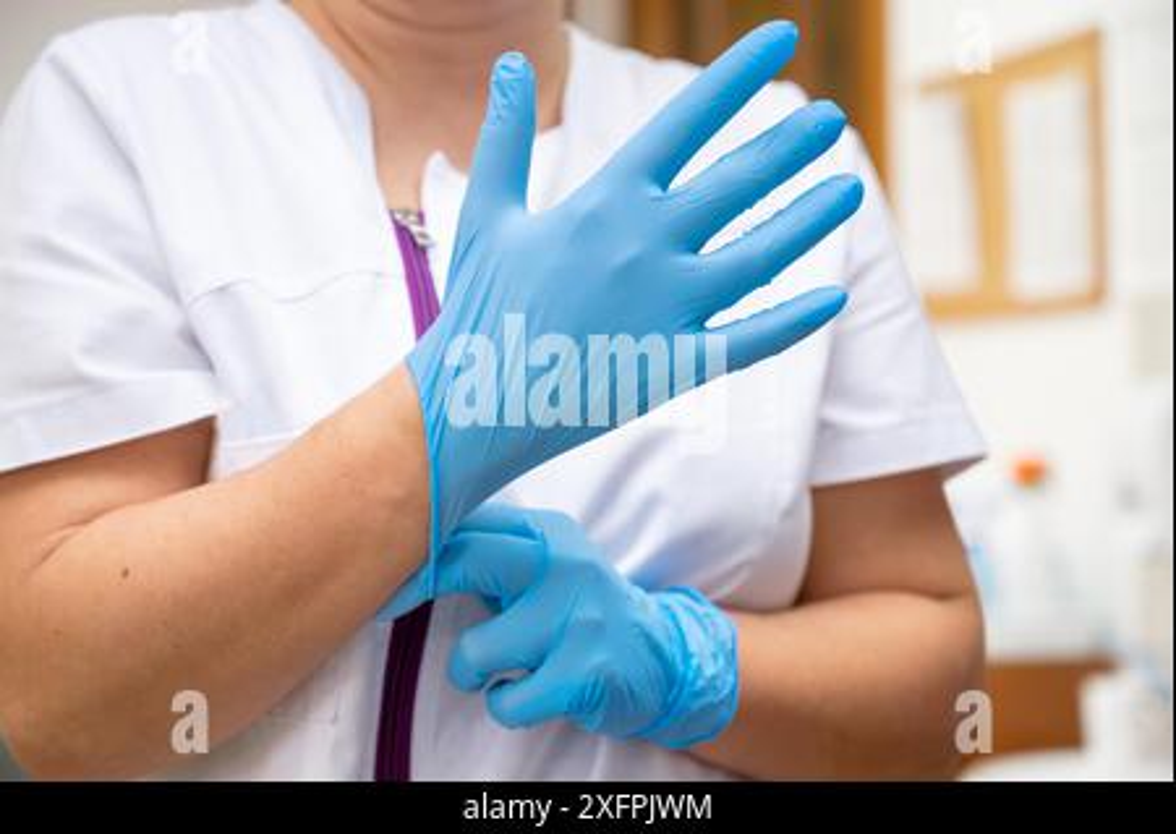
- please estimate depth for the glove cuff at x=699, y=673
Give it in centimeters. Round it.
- It's roughly 103 cm from the lens.
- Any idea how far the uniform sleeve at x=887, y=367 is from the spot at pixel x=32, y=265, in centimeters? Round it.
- Somewhere around 44 cm.
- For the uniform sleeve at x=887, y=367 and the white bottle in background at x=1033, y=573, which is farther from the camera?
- That's the white bottle in background.
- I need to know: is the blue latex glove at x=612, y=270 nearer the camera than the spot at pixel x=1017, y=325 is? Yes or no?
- yes
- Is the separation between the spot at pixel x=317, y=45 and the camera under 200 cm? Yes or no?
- yes
